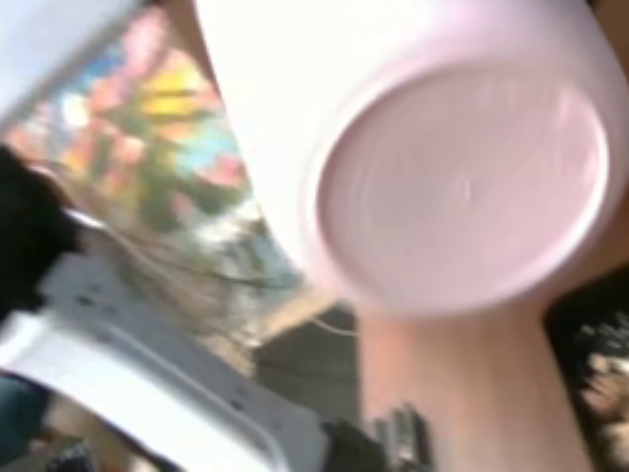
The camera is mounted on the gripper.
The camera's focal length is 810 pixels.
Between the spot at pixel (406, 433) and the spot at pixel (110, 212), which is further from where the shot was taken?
spot at pixel (110, 212)

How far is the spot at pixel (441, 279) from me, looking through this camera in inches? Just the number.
5.1

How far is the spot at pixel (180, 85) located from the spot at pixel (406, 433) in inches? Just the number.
79.2

